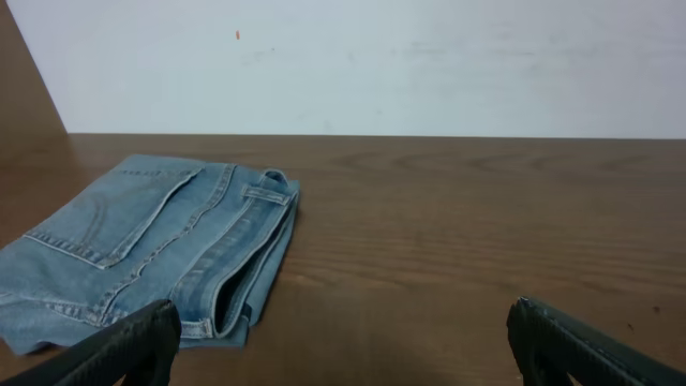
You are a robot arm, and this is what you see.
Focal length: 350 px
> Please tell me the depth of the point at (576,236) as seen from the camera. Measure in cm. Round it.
38 cm.
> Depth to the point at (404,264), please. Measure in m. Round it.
0.35 m.
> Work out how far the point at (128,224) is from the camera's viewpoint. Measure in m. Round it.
0.32 m.
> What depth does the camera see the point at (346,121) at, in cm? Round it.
61 cm.
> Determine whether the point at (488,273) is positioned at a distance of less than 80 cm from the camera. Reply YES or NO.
YES.
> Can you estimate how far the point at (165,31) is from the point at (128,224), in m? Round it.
0.38 m.
